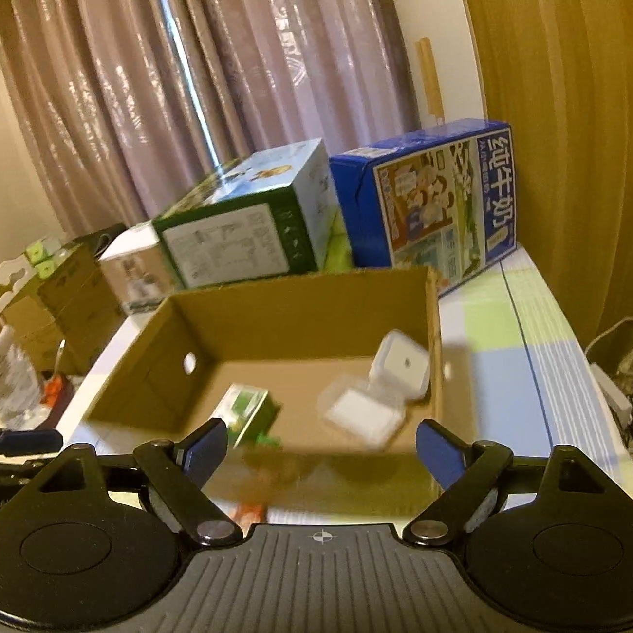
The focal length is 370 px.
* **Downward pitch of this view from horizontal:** 36°
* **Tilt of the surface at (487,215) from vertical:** 2°
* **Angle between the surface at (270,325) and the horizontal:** 90°
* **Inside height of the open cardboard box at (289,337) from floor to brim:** 0.13 meters
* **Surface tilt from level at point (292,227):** 89°
